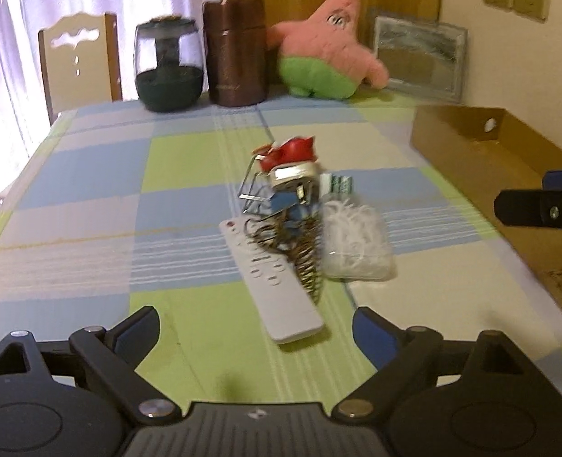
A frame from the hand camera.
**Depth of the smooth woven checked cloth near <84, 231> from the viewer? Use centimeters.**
The smooth woven checked cloth near <84, 231> sits about 30.9 centimeters away.

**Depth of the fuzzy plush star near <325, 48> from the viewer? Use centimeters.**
The fuzzy plush star near <325, 48> sits about 51.5 centimeters away.

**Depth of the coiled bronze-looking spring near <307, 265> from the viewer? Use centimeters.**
The coiled bronze-looking spring near <307, 265> sits about 27.4 centimeters away.

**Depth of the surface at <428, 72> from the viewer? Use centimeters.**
The surface at <428, 72> sits about 61.2 centimeters away.

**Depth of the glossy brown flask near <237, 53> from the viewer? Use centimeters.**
The glossy brown flask near <237, 53> sits about 50.9 centimeters away.

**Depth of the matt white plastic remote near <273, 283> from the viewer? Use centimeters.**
The matt white plastic remote near <273, 283> sits about 25.3 centimeters away.

